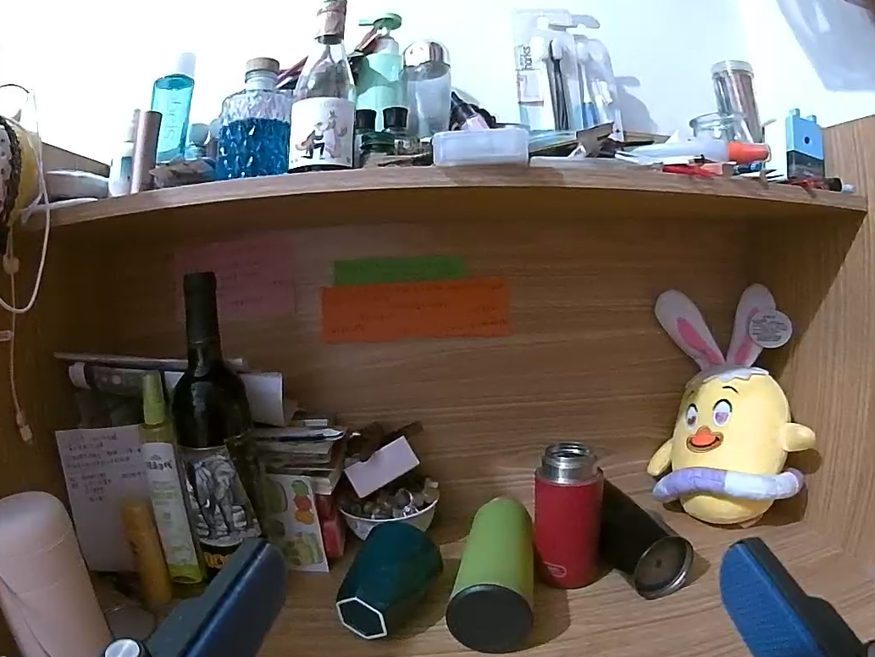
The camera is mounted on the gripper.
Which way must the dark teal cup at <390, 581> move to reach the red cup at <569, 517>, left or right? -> right
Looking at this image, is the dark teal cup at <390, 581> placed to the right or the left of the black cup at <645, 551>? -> left
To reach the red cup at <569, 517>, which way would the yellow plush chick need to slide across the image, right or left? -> left
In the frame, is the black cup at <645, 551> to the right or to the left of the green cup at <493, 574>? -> right
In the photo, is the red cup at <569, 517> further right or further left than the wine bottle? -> right
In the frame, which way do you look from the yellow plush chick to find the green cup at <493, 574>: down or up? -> down
